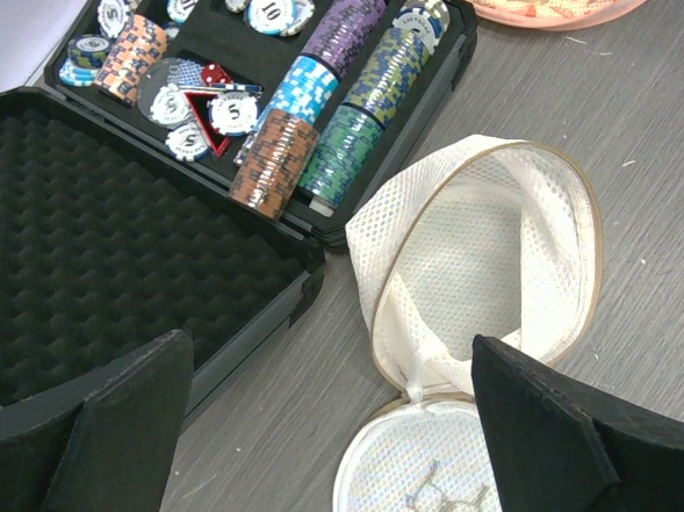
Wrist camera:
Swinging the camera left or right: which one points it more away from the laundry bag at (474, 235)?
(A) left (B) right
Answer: A
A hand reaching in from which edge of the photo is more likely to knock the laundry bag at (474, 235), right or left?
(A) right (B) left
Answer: A
